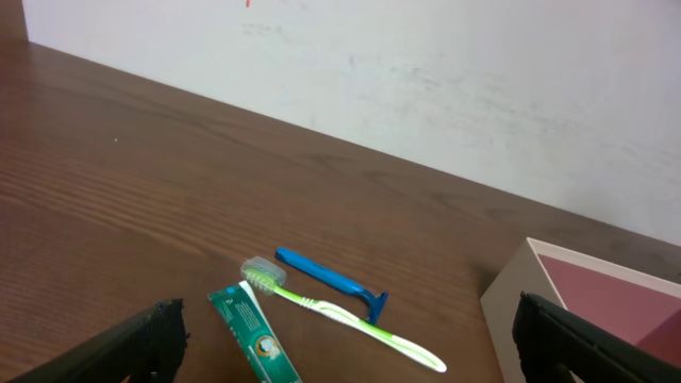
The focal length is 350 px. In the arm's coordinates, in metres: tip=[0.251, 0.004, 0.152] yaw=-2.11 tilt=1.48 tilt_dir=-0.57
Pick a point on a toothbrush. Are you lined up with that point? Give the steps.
Toothbrush: pixel (343, 317)
Going straight down, the gripper lands: below the picture
Gap right in the picture: about 0.052 m
Gap up in the picture: about 0.129 m
Picture right, in the arm's axes = (cos(yaw), sin(yaw)) = (cos(-2.11), sin(-2.11)) = (-0.513, -0.858)
Picture up, in the arm's axes = (-sin(yaw), cos(yaw)) = (0.858, -0.513)
Move = gap right * picture right + gap up * picture up = 0.052 * (-0.513, -0.858) + 0.129 * (0.858, -0.513) = (0.084, -0.111) m
Target = tip + move = (0.251, 0.004) + (0.084, -0.111) = (0.335, -0.107) m
Distance to move = sqrt(0.084^2 + (-0.111)^2) = 0.139 m
Lined up (within 0.02 m)? 0.139 >= 0.02, so no
